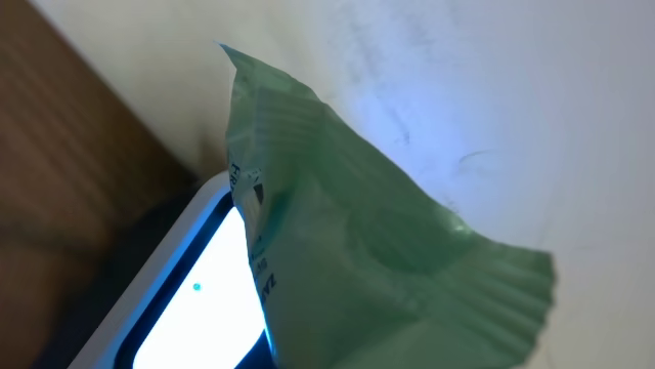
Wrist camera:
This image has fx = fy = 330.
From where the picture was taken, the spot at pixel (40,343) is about 13.7 centimetres away.
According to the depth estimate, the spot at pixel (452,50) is 14.4 centimetres from the camera.
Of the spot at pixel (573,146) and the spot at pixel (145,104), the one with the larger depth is the spot at pixel (145,104).
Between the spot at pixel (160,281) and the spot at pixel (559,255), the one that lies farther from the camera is the spot at pixel (559,255).
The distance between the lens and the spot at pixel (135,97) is 19.8 centimetres.
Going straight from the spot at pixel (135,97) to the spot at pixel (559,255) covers 27.2 centimetres.
